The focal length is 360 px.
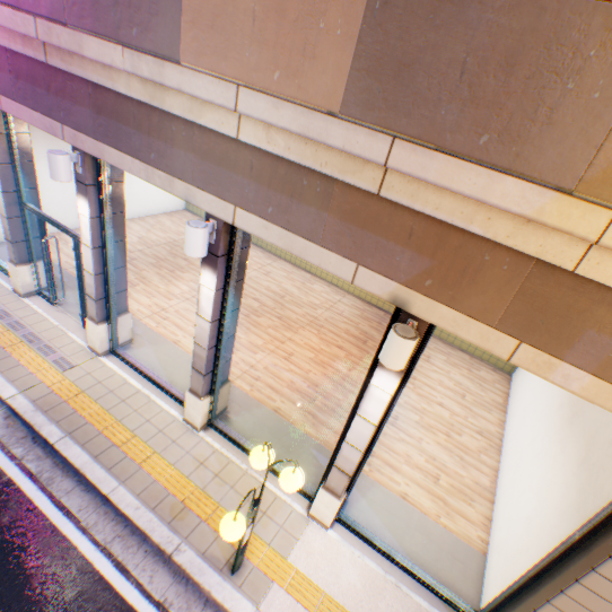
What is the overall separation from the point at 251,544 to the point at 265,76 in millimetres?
6192

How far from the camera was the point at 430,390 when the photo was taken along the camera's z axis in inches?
373

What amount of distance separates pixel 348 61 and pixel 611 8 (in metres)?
1.79

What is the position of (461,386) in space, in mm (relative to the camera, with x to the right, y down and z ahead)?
(4342, 2245, 9896)

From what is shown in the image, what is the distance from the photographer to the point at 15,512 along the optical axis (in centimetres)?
544

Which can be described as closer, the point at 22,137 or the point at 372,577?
the point at 372,577

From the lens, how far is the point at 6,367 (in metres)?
7.20

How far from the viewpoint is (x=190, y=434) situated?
686 centimetres

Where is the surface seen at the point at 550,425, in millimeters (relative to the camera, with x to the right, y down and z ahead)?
(4339, 2108, 6233)

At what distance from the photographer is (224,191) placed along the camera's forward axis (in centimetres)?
455

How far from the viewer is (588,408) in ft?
17.2

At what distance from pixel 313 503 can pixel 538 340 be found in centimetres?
439

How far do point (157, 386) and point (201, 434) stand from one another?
4.89ft

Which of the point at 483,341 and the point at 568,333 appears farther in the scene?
the point at 483,341

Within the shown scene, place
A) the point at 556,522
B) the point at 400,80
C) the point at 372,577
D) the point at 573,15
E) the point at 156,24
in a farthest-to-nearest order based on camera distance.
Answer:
the point at 372,577 > the point at 556,522 > the point at 156,24 > the point at 400,80 > the point at 573,15

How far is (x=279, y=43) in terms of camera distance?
3319 mm

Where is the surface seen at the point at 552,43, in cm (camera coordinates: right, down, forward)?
(166, -176, 235)

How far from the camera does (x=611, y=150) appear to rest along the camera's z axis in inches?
93.6

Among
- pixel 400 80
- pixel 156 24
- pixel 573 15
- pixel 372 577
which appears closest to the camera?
pixel 573 15

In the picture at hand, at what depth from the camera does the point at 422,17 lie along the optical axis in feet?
8.79

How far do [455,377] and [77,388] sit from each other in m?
9.21

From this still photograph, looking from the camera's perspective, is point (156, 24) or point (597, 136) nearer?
point (597, 136)

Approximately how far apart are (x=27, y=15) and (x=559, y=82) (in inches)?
255
